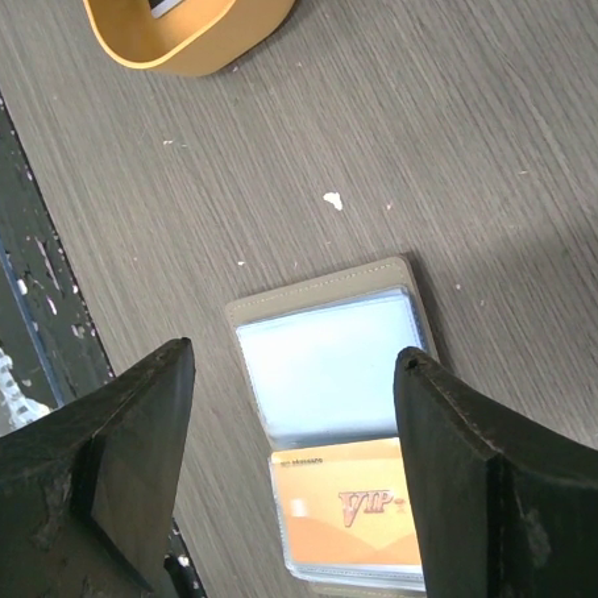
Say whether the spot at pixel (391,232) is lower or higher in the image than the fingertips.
In the image, the spot at pixel (391,232) appears higher than the fingertips.

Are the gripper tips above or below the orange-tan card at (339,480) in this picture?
The gripper tips appear above the orange-tan card at (339,480) in the picture.

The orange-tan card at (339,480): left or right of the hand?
Right, I think.

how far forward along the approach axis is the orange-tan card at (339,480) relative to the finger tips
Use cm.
1.8 cm more.

